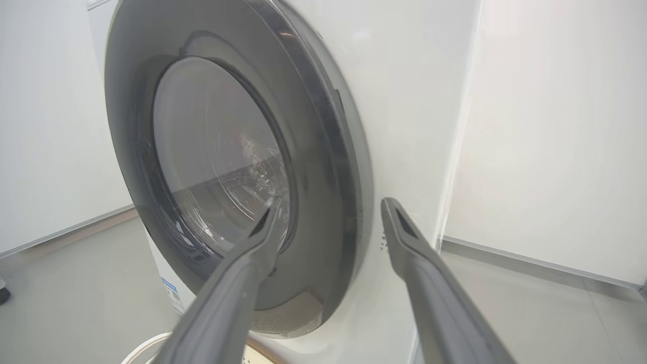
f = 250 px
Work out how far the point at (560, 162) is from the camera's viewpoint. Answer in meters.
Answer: 0.545
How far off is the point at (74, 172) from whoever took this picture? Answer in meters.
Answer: 0.811
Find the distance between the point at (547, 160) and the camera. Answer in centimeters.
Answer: 54.9
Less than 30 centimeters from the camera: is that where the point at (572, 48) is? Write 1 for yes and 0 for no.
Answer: 0
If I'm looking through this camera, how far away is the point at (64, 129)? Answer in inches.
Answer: 30.4
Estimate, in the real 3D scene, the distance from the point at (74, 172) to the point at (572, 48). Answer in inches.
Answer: 54.9
